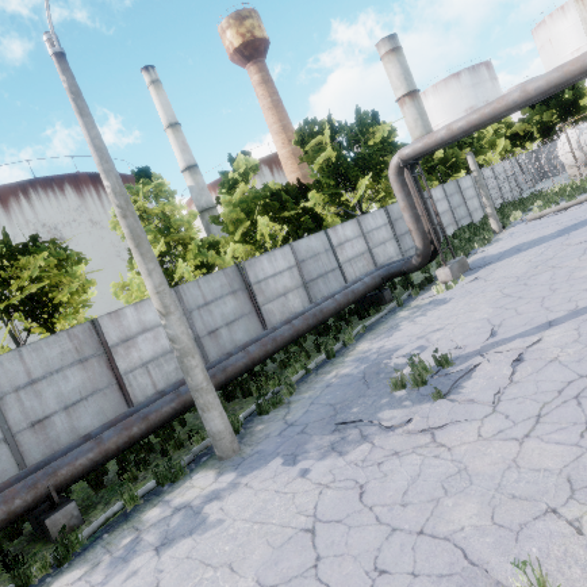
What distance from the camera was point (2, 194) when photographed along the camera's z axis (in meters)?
67.7

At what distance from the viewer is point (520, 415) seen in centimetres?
616

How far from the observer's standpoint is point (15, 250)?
45.1 feet

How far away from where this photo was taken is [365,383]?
9772 millimetres

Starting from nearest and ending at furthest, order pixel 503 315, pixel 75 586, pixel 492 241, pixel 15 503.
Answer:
pixel 75 586
pixel 15 503
pixel 503 315
pixel 492 241

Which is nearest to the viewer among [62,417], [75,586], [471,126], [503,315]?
[75,586]

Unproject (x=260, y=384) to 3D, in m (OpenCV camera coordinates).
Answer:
(-0.98, 2.68, 12.83)

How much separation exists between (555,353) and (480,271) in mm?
9335

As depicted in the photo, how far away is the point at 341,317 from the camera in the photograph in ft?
57.9

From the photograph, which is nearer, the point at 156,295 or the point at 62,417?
the point at 156,295

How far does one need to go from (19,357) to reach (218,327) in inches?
241

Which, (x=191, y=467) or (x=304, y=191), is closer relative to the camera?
(x=191, y=467)

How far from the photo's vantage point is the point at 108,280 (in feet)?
247

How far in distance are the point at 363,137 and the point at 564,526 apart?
23.6 m

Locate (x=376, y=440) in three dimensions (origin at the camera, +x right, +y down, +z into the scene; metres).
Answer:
(1.35, 2.37, 7.11)

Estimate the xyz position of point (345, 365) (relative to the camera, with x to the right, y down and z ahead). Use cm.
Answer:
(139, 192, 1164)

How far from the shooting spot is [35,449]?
35.0 ft

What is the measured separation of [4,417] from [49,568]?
4559mm

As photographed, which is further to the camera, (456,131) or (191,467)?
(456,131)

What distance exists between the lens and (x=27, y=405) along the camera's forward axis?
10713mm

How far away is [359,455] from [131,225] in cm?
588

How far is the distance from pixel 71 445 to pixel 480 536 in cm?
854

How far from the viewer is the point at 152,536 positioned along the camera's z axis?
6.99 metres
